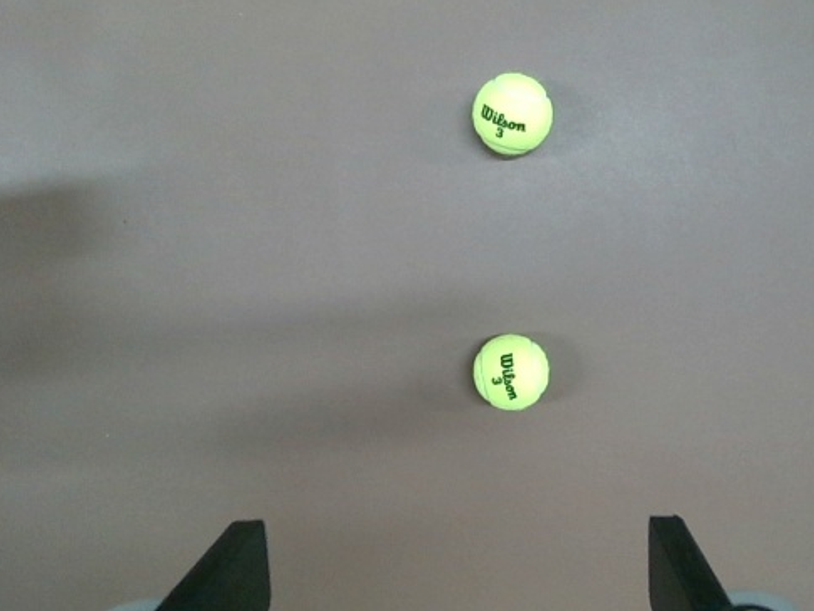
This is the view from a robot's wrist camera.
The width of the tennis ball at column 515, row 107 is 6.7cm.
Measured from the camera, the tennis ball at column 515, row 107 is 54.3cm away.
